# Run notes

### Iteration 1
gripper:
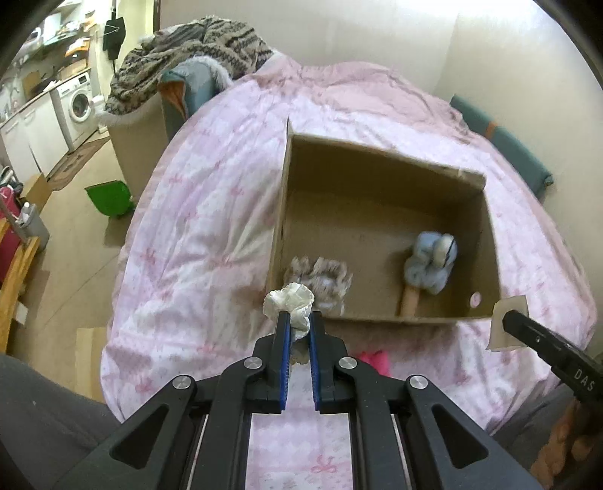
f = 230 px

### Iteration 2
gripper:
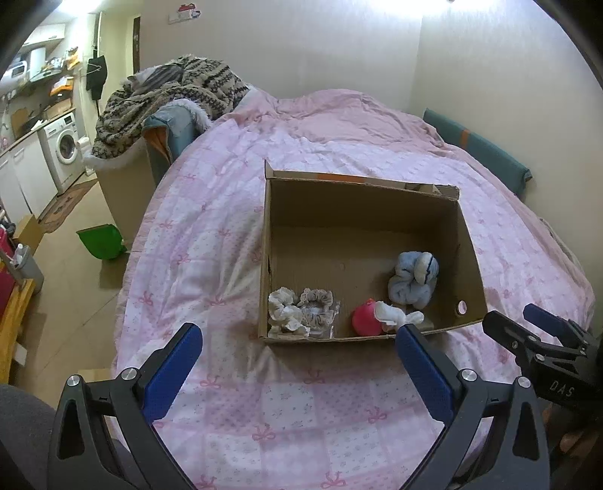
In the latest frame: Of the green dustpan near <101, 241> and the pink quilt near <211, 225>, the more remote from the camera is the green dustpan.
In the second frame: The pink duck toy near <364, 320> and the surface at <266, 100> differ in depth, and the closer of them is the pink duck toy near <364, 320>.
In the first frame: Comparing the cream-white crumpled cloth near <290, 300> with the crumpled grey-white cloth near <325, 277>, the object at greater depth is the crumpled grey-white cloth.
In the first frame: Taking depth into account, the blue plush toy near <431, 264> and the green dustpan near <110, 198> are 1211 millimeters apart.
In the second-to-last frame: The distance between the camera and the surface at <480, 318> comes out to 198 millimeters.
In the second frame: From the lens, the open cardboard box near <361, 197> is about 294 millimeters away.
